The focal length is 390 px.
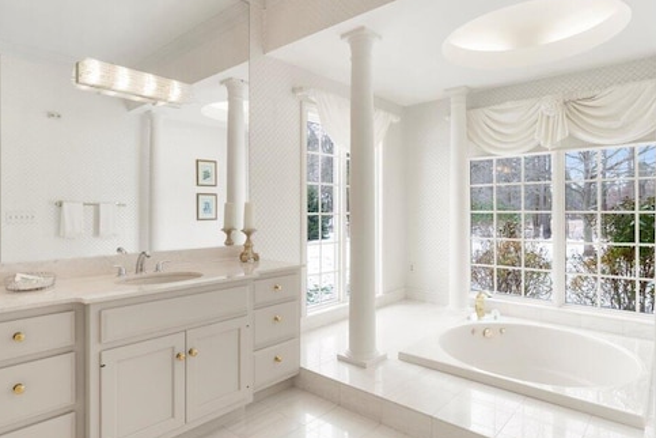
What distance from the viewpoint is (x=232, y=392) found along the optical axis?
2.27 metres

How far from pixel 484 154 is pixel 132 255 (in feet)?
11.7

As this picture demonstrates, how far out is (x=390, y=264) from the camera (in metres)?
4.72

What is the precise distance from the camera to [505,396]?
2374 mm

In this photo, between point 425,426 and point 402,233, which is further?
point 402,233

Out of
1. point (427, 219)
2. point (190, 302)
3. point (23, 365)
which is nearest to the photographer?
point (23, 365)

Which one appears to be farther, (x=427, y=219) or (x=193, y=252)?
(x=427, y=219)

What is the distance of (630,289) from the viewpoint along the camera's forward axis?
351cm

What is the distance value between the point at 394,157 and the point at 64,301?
12.3 feet

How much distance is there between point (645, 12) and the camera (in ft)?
8.20

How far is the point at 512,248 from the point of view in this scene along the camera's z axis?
420 cm

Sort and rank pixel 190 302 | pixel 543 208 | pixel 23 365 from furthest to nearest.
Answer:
pixel 543 208, pixel 190 302, pixel 23 365

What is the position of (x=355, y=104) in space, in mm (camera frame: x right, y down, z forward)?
(199, -843, 2825)

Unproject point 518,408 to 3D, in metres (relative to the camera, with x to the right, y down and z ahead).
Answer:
(1.06, 1.06, 2.23)

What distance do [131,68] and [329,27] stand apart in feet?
4.39

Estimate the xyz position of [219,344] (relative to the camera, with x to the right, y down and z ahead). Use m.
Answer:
(-0.60, 0.69, 2.21)

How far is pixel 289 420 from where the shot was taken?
7.84 ft

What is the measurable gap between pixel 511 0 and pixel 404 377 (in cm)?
249

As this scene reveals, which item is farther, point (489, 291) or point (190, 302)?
point (489, 291)

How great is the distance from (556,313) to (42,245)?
4.11 m

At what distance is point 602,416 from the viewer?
2106 millimetres

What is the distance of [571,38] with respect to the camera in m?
3.15

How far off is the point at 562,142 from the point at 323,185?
2.37 metres
